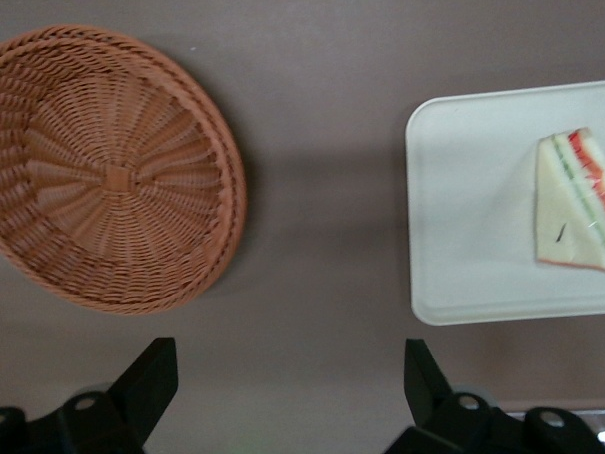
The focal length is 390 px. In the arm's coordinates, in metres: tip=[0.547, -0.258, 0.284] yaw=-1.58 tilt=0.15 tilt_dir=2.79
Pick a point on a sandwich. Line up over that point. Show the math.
Sandwich: at (586, 204)
Where the gripper would land: (322, 190)
Gap right in the image ~ 0.265 m
Gap up in the image ~ -0.004 m
Image right, in the arm's axes = (cos(yaw), sin(yaw)) = (cos(-1.58), sin(-1.58)) = (-0.009, -1.000)
Image up, in the arm's axes = (-sin(yaw), cos(yaw)) = (1.000, -0.009)
Move = gap right * image right + gap up * image up = 0.265 * (-0.009, -1.000) + (-0.004) * (1.000, -0.009) = (-0.006, -0.265) m
New position = tip + move = (0.547, -0.258) + (-0.006, -0.265) = (0.541, -0.523) m
Distance to move = sqrt((-0.006)**2 + (-0.265)**2) = 0.265 m
Already lined up (within 0.02 m)? 0.265 >= 0.02, so no
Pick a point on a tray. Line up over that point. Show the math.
Tray: at (451, 225)
Where the gripper would land: (322, 190)
Gap right in the image ~ 0.146 m
Gap up in the image ~ -0.040 m
Image right, in the arm's axes = (cos(yaw), sin(yaw)) = (cos(-1.58), sin(-1.58)) = (-0.009, -1.000)
Image up, in the arm's axes = (-sin(yaw), cos(yaw)) = (1.000, -0.009)
Move = gap right * image right + gap up * image up = 0.146 * (-0.009, -1.000) + (-0.040) * (1.000, -0.009) = (-0.041, -0.146) m
New position = tip + move = (0.547, -0.258) + (-0.041, -0.146) = (0.506, -0.404) m
Distance to move = sqrt((-0.041)**2 + (-0.146)**2) = 0.152 m
Already lined up (within 0.02 m)? 0.152 >= 0.02, so no
